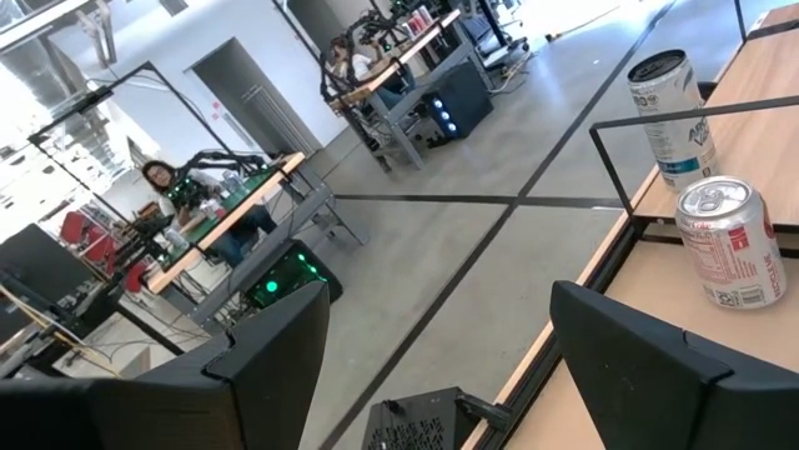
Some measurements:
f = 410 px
> Is the gap between the fingertips and the can @ (725,226) smaller than 0.81 m? True or false?
true
